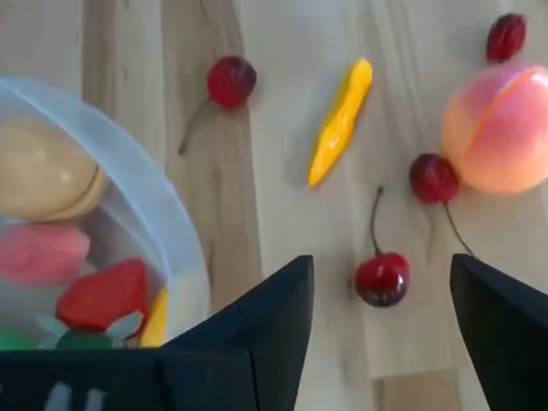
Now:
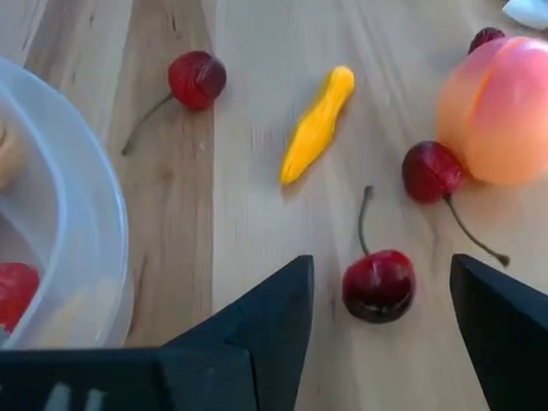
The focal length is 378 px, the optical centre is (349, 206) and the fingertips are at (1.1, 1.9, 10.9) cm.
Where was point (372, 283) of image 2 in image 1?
[379, 280]
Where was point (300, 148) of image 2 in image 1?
[323, 155]
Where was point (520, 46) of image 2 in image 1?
[519, 86]
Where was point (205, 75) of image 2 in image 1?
[239, 82]
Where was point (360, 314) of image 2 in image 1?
[369, 301]
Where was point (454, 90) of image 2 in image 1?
[456, 120]
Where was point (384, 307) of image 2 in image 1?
[386, 297]
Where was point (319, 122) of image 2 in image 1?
[339, 127]
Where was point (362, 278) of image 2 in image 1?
[370, 275]
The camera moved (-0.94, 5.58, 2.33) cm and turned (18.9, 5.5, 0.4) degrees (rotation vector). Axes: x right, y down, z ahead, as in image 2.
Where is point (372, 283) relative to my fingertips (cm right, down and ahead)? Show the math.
Match in image 1: (379, 280)
Lens distortion: small
Without the rotation = (379, 280) rotated by (-18.9, -5.5, -0.4) degrees = (345, 423)
Disparity in y = 423 - 283 = 140 px
Pixels from centre = 423 - 206 = 217 px
Depth = (focal length * move down - pixels from centre * move ahead) / disparity = (378 * 5.58 - 217 * 2.33) / 140 = (2109.24 - 505.61) / 140 = 1603.63 / 140 = 11.5 cm
Right of the camera = (x - centre x) * depth / focal length = (372 - 349) * 11.5 / 378 = 0.7 cm
Down from the camera = (y - centre y) * depth / focal length = (283 - 206) * 11.5 / 378 = 2.3 cm
From the fingertips = (right, down, depth) - fingertips = (0.7, 2.3, 11.5) - (1.1, 1.9, 10.9) = (-0.4, 0.4, 0.6) cm
Between the fingers? yes
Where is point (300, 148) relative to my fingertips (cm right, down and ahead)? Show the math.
Match in image 1: (323, 155)
Lens distortion: small
Without the rotation = (323, 155) rotated by (-18.9, -5.5, -0.4) degrees = (285, 282)
Disparity in y = 282 - 148 = 134 px
Pixels from centre = 282 - 206 = 76 px
Depth = (focal length * move down - pixels from centre * move ahead) / disparity = (378 * 5.58 - 76 * 2.33) / 134 = (2109.24 - 177.08) / 134 = 1932.16 / 134 = 14.4 cm
Right of the camera = (x - centre x) * depth / focal length = (300 - 349) * 14.4 / 378 = -1.9 cm
Down from the camera = (y - centre y) * depth / focal length = (148 - 206) * 14.4 / 378 = -2.2 cm
From the fingertips = (right, down, depth) - fingertips = (-1.9, -2.2, 14.4) - (1.1, 1.9, 10.9) = (-3.0, -4.1, 3.5) cm
Between the fingers? no
